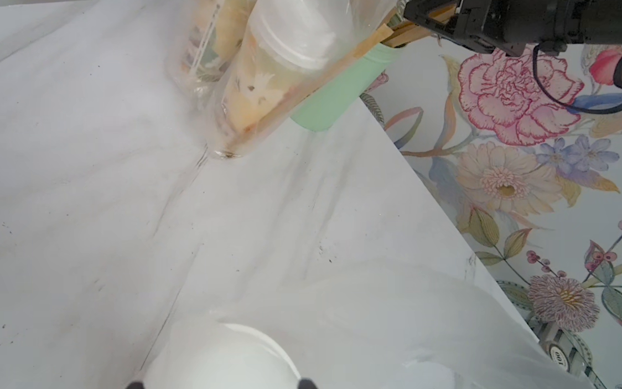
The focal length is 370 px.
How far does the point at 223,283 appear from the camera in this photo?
15.14 inches

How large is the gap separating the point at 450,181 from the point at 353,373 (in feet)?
1.306

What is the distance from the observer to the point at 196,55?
0.407 m

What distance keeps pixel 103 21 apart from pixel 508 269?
0.724m

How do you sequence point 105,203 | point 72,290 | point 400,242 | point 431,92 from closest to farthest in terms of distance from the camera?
point 72,290 < point 105,203 < point 400,242 < point 431,92

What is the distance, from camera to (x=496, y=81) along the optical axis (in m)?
0.631

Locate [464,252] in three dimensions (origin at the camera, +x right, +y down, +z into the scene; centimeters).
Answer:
(22.3, 8.3, 64.7)

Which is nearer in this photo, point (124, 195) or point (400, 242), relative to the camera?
point (124, 195)

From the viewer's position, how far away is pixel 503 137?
25.67 inches

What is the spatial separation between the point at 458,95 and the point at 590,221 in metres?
0.241

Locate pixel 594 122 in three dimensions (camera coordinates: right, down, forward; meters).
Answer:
(0.356, -0.089, 0.590)

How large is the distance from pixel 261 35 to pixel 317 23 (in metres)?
0.048

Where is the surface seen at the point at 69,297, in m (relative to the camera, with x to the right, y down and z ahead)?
(-0.212, 0.086, 0.289)

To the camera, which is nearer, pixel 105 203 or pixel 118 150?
pixel 105 203

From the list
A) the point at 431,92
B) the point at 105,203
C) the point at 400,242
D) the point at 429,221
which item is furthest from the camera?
the point at 431,92

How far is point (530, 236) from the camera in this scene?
0.679 m

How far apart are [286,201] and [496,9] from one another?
0.889 feet

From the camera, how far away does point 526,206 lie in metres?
0.668

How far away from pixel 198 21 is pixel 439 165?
1.604 feet

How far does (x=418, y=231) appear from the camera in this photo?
607mm

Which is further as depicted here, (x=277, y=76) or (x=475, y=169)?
(x=475, y=169)

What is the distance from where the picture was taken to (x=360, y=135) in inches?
25.00

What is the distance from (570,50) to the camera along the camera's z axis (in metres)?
0.577
